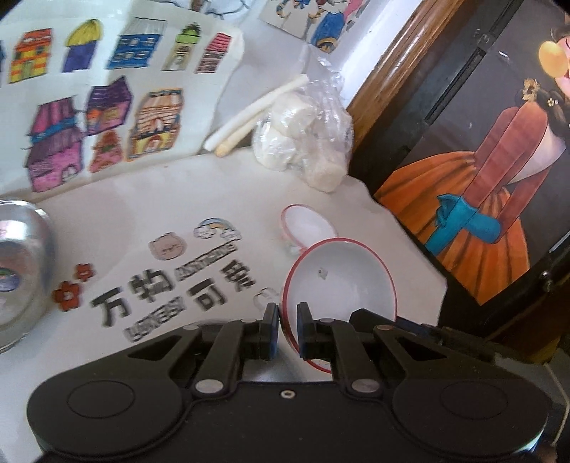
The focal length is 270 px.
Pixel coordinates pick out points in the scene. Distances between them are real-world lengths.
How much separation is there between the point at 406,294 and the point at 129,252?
0.434m

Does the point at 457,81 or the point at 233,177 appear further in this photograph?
the point at 457,81

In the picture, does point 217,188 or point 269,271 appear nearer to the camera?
point 269,271

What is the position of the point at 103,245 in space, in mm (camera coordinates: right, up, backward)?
(-193, 0, -233)

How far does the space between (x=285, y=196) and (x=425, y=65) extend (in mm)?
616

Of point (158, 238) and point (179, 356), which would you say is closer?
point (179, 356)

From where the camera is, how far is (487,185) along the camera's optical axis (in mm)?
641

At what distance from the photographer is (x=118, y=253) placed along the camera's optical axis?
23.8 centimetres

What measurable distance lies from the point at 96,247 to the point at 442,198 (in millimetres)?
879

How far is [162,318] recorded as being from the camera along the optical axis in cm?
22.4

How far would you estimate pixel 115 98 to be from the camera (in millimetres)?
216

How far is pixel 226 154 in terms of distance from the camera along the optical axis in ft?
1.446

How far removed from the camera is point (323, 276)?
19.0cm

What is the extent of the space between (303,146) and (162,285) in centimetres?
33.9

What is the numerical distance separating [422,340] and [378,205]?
56.0cm

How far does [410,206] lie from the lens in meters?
0.815

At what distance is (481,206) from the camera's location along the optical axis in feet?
2.225

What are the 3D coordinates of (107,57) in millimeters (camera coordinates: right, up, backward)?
(-178, 186, -167)

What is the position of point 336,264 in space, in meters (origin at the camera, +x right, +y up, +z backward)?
(0.035, -0.014, -0.191)

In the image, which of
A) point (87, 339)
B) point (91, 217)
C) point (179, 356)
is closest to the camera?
point (179, 356)

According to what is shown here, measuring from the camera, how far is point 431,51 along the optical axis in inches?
20.98

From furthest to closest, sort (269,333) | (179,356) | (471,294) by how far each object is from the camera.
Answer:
(471,294) → (269,333) → (179,356)

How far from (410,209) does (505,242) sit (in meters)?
0.369
